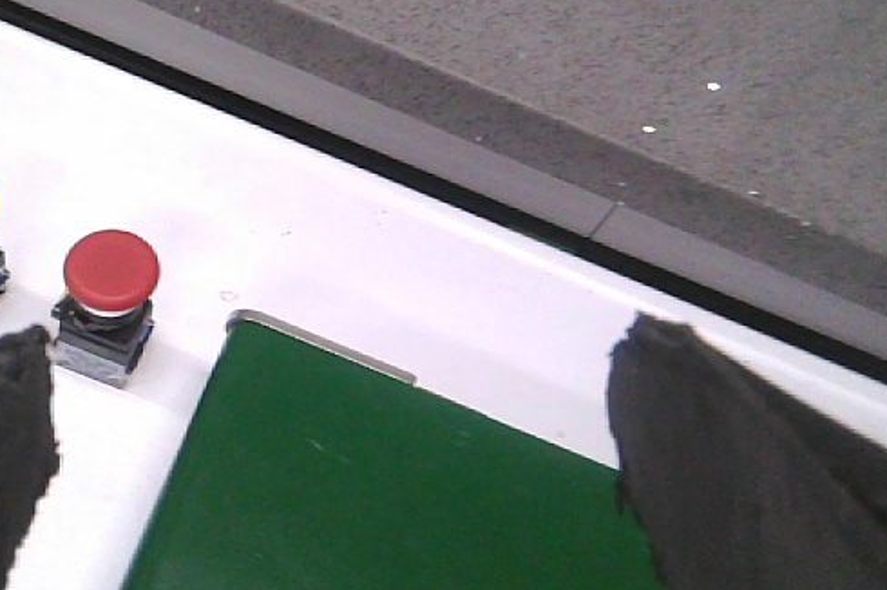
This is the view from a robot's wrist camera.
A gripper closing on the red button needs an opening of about 3.7 centimeters.
